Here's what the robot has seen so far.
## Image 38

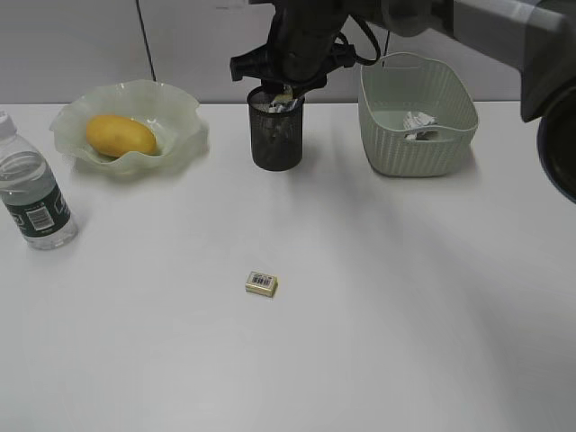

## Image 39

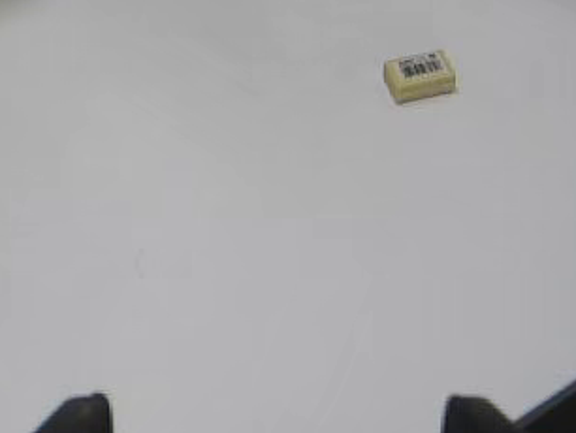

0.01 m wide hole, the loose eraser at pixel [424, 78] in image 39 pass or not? No
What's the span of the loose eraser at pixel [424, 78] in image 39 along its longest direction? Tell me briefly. Estimated 0.035 m.
